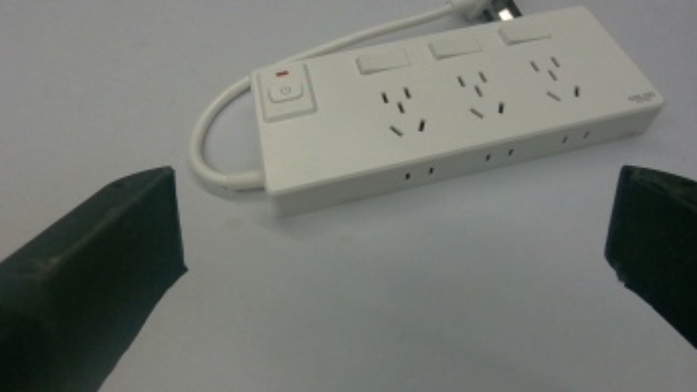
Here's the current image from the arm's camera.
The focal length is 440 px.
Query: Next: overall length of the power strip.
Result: About 211 millimetres.
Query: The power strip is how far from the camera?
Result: About 232 millimetres.
